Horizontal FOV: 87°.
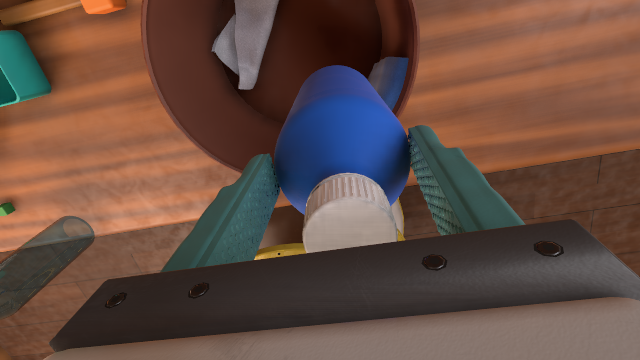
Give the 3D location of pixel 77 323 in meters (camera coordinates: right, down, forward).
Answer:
(-0.053, 0.031, 0.073)

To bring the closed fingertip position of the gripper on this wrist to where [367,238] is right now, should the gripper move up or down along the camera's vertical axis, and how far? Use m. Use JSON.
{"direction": "down", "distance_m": 0.031}

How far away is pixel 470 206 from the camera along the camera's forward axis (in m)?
0.098

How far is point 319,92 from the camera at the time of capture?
0.189 metres

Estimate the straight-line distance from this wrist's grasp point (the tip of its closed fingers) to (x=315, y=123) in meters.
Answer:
0.032

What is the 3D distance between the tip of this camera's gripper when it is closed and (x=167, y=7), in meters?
0.267

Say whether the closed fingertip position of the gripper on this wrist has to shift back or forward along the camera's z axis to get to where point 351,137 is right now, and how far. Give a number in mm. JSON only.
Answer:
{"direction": "back", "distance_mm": 31}

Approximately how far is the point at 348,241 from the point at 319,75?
0.179m

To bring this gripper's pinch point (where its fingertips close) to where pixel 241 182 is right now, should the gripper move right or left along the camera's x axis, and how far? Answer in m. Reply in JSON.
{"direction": "left", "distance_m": 0.047}

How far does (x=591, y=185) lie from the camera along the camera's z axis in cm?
129.7

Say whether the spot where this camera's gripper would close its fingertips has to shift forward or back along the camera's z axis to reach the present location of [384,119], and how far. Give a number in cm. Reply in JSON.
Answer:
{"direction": "back", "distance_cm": 1.9}

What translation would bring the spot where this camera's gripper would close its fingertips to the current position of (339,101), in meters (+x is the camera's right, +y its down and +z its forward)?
(-0.002, -0.028, -0.019)

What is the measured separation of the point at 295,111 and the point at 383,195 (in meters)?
0.077

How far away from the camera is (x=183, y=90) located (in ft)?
1.216

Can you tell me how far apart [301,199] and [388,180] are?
43 millimetres

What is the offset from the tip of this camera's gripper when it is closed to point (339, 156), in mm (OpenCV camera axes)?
(-3, 0, -37)

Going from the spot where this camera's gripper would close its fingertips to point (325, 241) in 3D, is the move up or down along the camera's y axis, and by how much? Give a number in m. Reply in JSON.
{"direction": "down", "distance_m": 0.032}

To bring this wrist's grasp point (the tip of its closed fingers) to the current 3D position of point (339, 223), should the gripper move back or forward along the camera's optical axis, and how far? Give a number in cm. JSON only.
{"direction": "back", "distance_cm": 6.9}

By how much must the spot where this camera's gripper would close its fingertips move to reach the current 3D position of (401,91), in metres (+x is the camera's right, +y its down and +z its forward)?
(0.069, -0.076, 0.146)

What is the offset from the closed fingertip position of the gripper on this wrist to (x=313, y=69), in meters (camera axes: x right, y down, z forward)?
(-0.020, -0.141, 0.276)
